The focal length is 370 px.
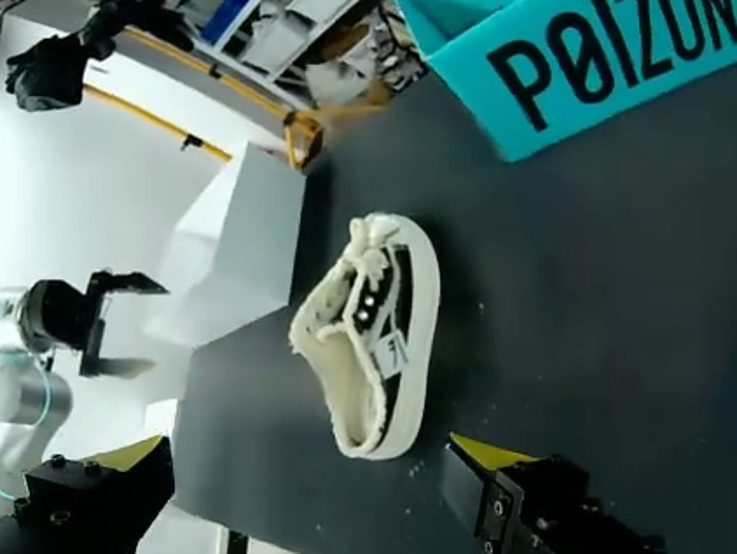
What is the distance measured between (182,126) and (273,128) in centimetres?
61.8

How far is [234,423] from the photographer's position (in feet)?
1.779

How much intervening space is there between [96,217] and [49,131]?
0.645 m

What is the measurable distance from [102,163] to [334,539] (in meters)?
2.019

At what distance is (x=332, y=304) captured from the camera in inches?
14.58

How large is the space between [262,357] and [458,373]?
1.158 ft

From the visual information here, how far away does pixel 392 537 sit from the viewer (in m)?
0.282

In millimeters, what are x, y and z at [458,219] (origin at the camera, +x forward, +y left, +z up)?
(400, -101, 64)

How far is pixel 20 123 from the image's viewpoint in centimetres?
119.0

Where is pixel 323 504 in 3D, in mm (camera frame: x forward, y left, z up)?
(354, 42, -252)

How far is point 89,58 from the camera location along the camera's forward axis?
4.481ft

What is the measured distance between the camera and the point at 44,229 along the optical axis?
1.205 meters

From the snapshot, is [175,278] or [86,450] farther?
[86,450]

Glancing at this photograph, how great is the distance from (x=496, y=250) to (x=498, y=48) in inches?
7.52

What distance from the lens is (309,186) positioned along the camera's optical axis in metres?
0.693

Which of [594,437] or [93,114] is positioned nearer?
[594,437]

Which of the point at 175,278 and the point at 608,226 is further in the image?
the point at 175,278

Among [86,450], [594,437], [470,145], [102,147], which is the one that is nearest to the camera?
[594,437]

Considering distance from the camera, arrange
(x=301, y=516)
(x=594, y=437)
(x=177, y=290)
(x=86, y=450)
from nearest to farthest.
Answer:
(x=594, y=437) → (x=301, y=516) → (x=177, y=290) → (x=86, y=450)

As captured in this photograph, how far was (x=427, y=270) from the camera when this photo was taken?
0.371 m

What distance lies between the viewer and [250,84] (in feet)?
7.146

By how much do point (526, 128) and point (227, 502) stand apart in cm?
64.4

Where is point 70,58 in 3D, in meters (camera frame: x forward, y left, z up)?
(0.944, 1.151, 0.965)
